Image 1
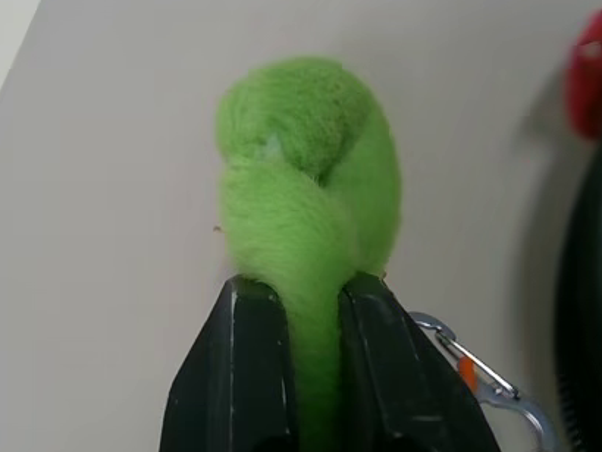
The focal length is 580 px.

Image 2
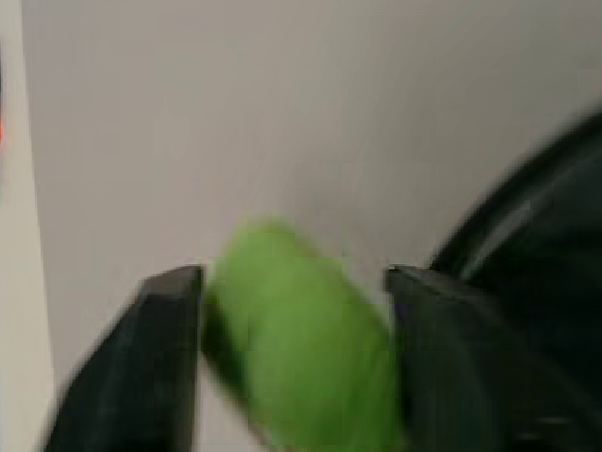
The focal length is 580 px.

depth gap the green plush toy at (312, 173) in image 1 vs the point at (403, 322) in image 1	2 centimetres
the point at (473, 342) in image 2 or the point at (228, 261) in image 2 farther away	the point at (228, 261) in image 2
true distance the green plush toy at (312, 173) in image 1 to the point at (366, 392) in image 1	4 centimetres
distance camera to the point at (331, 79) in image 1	11 centimetres
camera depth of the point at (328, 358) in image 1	8 centimetres
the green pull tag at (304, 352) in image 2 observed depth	9 centimetres
